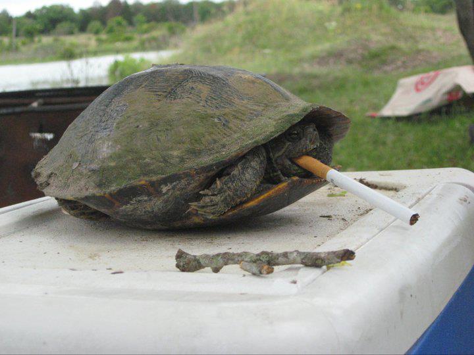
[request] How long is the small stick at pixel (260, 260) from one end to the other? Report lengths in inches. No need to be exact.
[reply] Tip to tip, the small stick at pixel (260, 260) measures about 4in.
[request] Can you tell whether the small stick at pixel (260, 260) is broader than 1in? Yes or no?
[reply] No.
